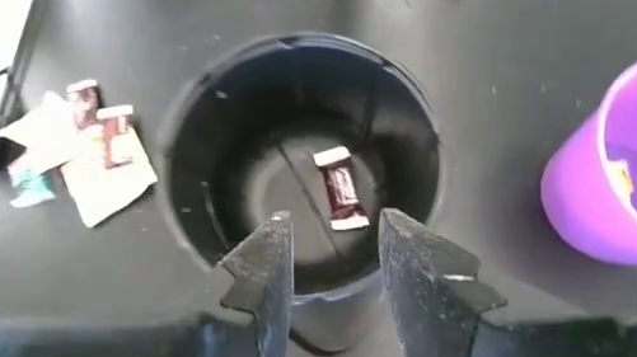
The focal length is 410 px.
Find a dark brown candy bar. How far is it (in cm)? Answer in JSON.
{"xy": [333, 160], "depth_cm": 37.6}
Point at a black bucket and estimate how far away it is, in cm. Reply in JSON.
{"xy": [304, 95], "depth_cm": 34.7}
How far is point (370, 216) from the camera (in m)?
0.360
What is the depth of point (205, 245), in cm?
26.7
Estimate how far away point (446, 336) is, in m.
0.069
